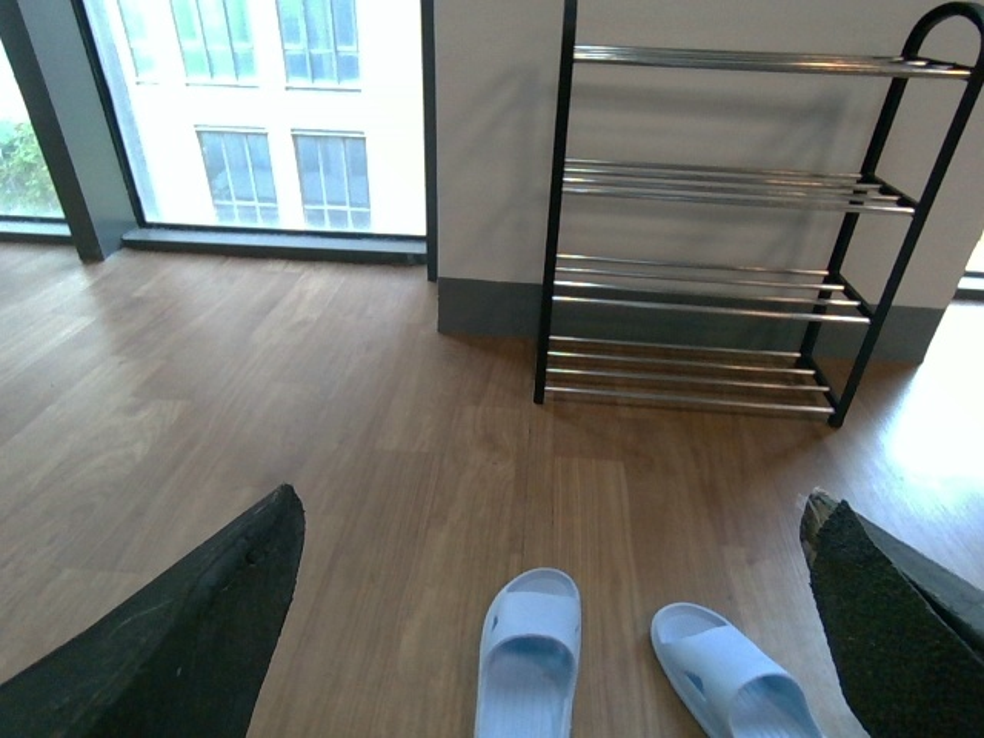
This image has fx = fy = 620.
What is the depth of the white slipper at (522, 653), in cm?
59.5
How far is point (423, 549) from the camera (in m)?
0.74
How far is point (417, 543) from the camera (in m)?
0.75
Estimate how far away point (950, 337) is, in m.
1.17
